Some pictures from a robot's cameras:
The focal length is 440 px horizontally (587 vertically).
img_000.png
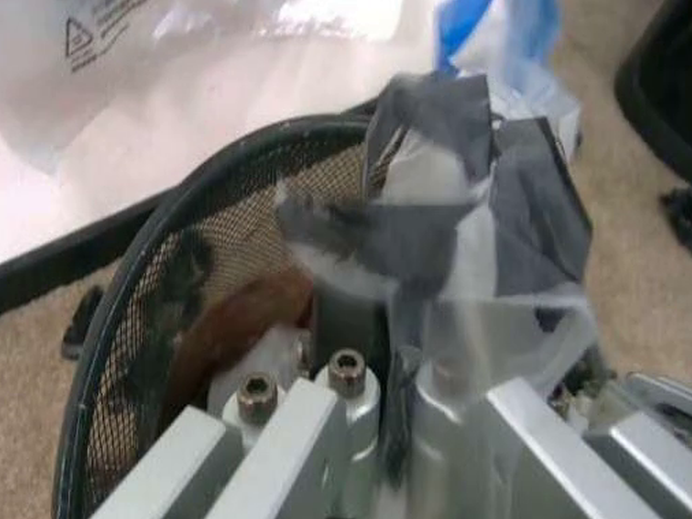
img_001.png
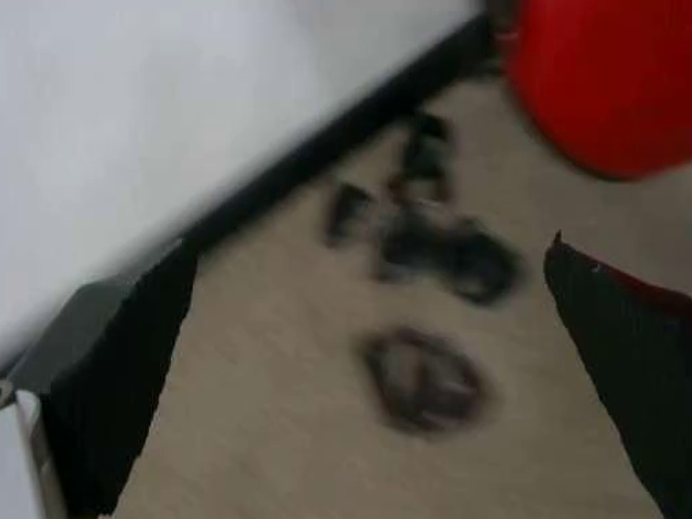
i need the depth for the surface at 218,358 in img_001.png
41.0 centimetres
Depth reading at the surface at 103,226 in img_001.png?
38.9 centimetres
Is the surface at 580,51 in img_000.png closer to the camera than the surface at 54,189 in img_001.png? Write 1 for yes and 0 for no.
0
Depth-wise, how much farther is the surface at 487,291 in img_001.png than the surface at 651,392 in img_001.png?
29.0 centimetres
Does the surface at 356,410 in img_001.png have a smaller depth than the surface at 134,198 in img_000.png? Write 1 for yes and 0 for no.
1
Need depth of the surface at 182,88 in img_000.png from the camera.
39.7 centimetres
